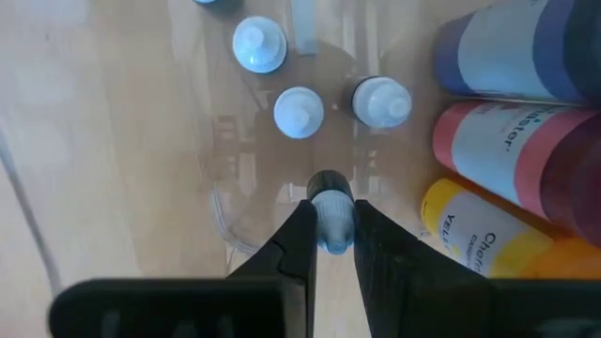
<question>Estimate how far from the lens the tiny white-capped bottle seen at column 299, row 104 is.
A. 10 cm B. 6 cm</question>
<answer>A</answer>
